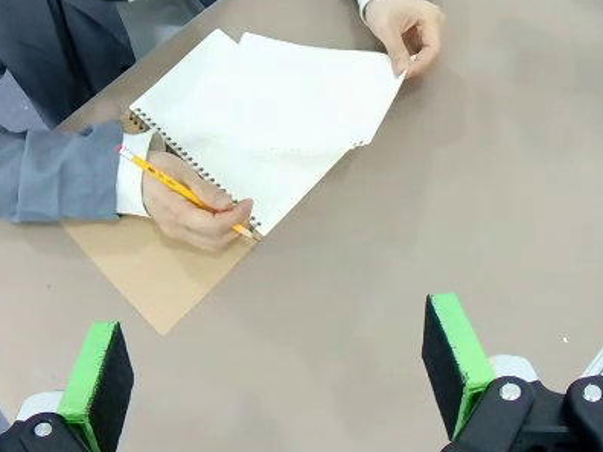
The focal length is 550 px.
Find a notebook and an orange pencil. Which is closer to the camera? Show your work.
Notebook: pixel (264, 113), depth ≈ 59.1 cm
Orange pencil: pixel (134, 159), depth ≈ 53.2 cm
Comparison: 53.2 < 59.1
Closer to the camera: orange pencil
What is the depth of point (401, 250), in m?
0.528
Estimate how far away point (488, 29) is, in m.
0.600
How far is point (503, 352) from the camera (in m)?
0.481
